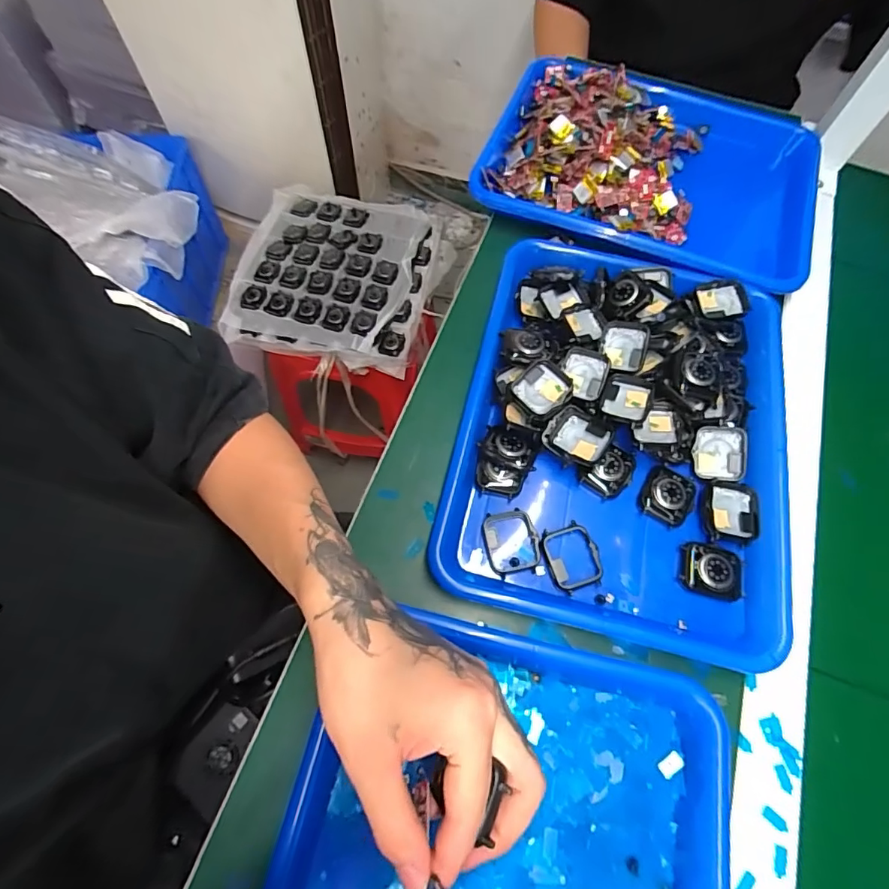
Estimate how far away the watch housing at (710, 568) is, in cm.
35.6
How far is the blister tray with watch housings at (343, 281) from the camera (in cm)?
86.0
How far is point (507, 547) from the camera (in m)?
0.357
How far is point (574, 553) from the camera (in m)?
0.352
